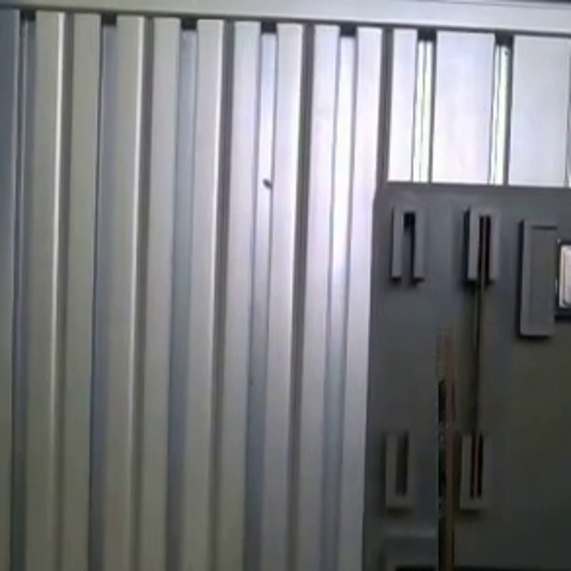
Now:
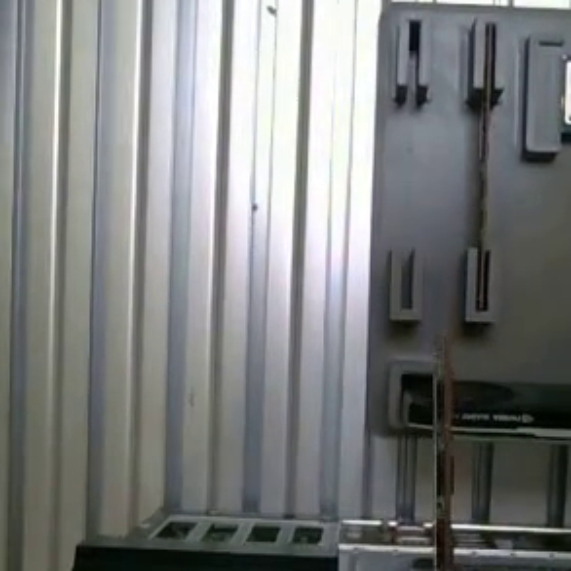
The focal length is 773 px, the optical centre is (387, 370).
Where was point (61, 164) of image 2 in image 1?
[59, 343]
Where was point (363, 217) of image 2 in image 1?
[358, 394]
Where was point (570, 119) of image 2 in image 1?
[564, 303]
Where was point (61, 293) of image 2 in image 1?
[60, 469]
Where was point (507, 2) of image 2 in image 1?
[502, 180]
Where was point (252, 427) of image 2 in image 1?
out of view
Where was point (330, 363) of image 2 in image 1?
[326, 537]
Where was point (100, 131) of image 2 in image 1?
[97, 310]
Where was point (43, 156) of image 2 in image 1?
[42, 335]
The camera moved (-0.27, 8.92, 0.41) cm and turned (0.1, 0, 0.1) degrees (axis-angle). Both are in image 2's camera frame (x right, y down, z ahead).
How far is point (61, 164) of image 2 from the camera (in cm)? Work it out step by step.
Match in image 1: (59, 343)
Lens distortion: small
Corrected for the turn = (59, 343) rotated by (-0.1, 0, -0.1) degrees = (59, 345)
Parallax in y = 345 - 164 = 181 px
Pixels from centre = 345 - 370 = -25 px
Depth = (focal length * move down - pixels from centre * move ahead) / parallax = (773 * 8.92 - (-25) * 0.41) / 181 = (6895.16 - (-10.25)) / 181 = 6905.41 / 181 = 38.2 cm
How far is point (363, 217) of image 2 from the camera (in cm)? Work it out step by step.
Match in image 1: (358, 394)
Lens distortion: small
Corrected for the turn = (358, 394) rotated by (-0.1, 0, -0.1) degrees = (358, 395)
Parallax in y = 395 - 217 = 178 px
Pixels from centre = 395 - 370 = 25 px
Depth = (focal length * move down - pixels from centre * move ahead) / parallax = (773 * 8.92 - 25 * 0.41) / 178 = (6895.16 - 10.25) / 178 = 6884.91 / 178 = 38.7 cm
